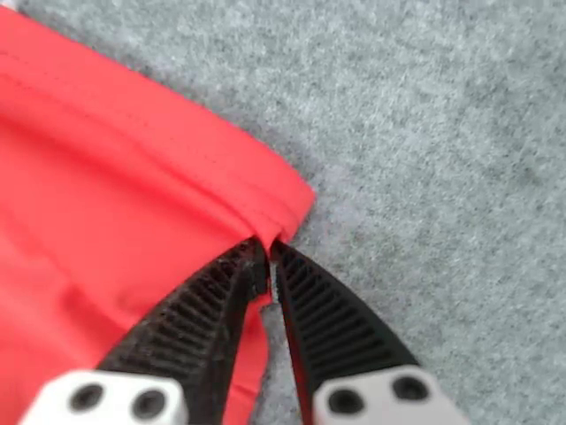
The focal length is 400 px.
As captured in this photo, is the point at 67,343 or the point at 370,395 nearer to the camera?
the point at 370,395

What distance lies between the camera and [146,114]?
0.124 metres

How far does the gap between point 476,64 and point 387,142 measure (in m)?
0.037

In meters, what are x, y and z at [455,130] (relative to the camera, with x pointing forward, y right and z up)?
(0.133, 0.058, 0.025)

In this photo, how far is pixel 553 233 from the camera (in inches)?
5.70

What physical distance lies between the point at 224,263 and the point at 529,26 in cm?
12.1

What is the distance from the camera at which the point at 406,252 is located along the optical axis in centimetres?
14.1

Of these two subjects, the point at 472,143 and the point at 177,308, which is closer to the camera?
the point at 177,308

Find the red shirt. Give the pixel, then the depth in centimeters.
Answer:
[105,178], 12.9 centimeters

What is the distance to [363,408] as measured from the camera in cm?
7.2

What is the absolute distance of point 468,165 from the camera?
13.5 cm

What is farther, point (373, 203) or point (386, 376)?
point (373, 203)

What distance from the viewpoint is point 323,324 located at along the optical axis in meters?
0.095

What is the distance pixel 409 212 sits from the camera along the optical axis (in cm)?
13.8

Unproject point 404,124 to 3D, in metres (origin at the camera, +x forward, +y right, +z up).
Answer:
(0.131, 0.041, 0.027)

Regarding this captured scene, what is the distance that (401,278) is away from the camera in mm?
143

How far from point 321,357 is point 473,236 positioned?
84mm

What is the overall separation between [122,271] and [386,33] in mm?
115
